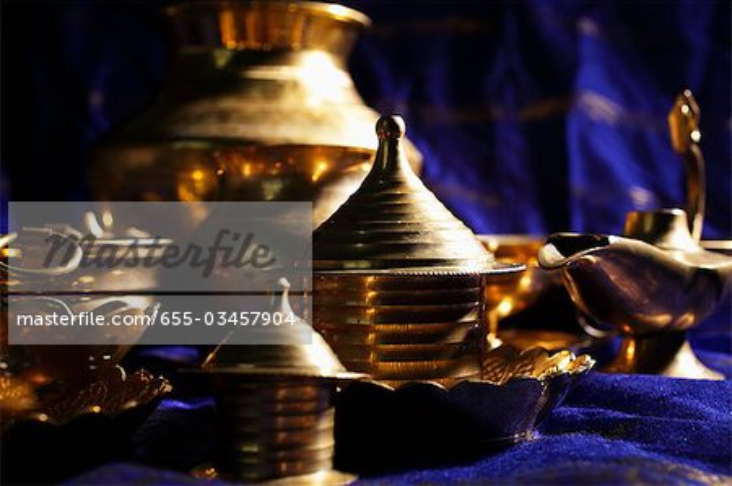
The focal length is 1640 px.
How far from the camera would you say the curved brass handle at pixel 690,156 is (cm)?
Estimated at 73.8 centimetres.
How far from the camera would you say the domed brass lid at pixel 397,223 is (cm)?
Estimated at 55.9 centimetres.
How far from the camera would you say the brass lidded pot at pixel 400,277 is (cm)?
Estimated at 55.0 centimetres.
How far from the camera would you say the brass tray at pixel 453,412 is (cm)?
Estimated at 53.4 centimetres.
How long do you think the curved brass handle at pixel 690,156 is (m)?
I'd guess 0.068 metres.
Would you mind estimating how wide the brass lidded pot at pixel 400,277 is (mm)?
I'd estimate 71 millimetres.
